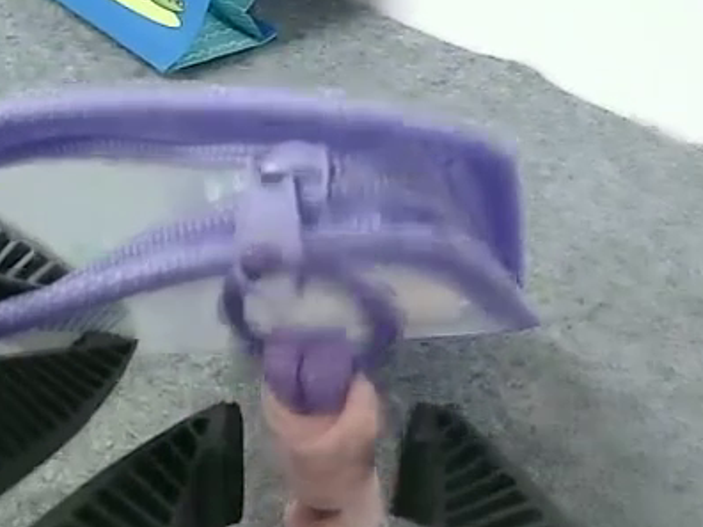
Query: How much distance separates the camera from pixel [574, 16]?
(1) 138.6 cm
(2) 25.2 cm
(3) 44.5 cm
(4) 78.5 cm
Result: (3)
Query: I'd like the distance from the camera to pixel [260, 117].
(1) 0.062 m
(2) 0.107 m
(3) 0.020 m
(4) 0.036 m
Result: (2)
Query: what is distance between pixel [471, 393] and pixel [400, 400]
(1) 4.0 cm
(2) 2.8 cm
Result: (2)
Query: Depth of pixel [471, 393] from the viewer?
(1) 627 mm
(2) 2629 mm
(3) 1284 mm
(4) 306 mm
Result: (4)
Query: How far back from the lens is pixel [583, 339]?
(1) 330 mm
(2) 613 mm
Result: (1)
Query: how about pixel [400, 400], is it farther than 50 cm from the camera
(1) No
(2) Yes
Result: (1)
